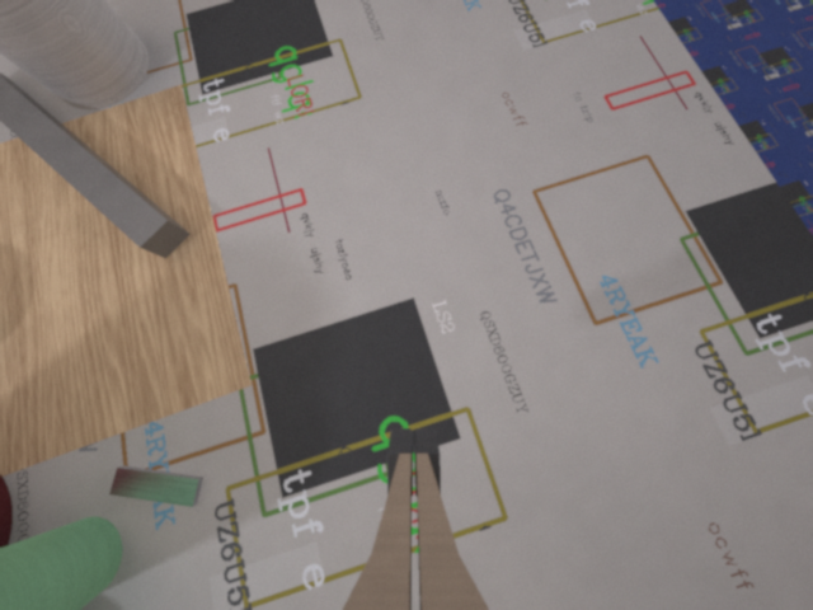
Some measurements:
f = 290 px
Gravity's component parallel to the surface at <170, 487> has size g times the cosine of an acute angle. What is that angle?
90°.
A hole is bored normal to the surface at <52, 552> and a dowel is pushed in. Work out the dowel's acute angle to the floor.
6°.
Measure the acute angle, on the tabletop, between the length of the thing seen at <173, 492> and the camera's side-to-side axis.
6°.
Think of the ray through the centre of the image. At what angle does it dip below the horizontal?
78°.
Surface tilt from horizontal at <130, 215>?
0°.
